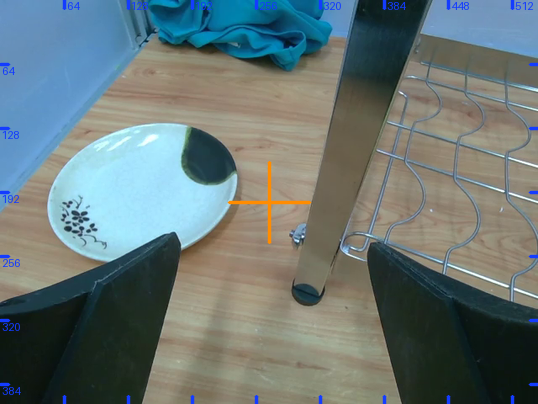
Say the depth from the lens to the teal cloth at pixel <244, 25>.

Depth: 15.6 in.

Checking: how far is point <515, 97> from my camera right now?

That's 15.7 in.

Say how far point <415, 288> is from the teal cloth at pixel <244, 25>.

Close to 15.4 in.

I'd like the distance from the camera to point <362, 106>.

About 4.4 in from the camera.

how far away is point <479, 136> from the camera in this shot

About 13.8 in from the camera.

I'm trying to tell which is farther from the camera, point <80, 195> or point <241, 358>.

That would be point <80, 195>.

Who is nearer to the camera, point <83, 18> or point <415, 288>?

Point <415, 288> is the nearer one.

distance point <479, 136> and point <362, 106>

I get 12.1 in.

